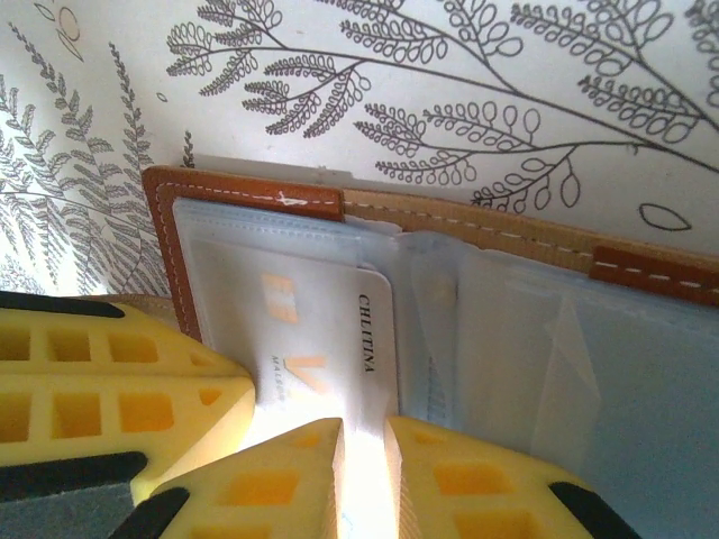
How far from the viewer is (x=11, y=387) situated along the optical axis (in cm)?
7.7

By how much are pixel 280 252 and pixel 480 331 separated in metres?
0.042

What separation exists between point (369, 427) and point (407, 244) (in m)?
0.044

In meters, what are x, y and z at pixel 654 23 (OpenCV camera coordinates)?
(0.035, -0.030, 0.052)

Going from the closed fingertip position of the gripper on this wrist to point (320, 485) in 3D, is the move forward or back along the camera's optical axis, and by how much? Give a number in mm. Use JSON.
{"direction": "back", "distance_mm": 29}

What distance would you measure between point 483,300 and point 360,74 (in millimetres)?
43

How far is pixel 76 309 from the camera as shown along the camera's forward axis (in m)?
0.101

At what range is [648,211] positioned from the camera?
6.0 cm

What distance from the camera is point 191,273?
0.110 metres

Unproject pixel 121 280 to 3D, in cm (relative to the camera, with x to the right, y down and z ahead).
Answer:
(-8.0, 0.4, 14.4)

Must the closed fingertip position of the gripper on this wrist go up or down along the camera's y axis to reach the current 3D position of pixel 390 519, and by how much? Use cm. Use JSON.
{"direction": "down", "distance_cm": 2.5}

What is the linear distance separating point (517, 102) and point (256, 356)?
7.9cm

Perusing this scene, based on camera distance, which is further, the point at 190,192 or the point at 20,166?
the point at 20,166

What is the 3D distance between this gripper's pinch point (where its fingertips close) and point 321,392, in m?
0.014

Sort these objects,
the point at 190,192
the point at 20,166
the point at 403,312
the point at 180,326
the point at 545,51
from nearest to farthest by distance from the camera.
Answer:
1. the point at 545,51
2. the point at 403,312
3. the point at 190,192
4. the point at 180,326
5. the point at 20,166

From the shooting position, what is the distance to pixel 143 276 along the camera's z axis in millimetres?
136

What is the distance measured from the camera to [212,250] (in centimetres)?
10.1

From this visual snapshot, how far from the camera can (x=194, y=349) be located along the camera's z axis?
0.108 meters

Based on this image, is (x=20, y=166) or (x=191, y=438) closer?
(x=191, y=438)

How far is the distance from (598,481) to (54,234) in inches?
7.03

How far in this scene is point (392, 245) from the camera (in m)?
0.076

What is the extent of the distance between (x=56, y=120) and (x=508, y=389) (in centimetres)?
14.1

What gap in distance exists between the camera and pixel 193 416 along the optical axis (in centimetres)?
9.1

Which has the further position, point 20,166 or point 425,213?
point 20,166

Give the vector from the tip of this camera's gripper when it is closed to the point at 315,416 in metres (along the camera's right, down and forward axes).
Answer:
(-0.012, -0.001, 0.011)

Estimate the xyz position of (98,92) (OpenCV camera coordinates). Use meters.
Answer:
(-0.068, -0.045, 0.112)

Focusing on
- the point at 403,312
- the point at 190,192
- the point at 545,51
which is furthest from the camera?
the point at 190,192
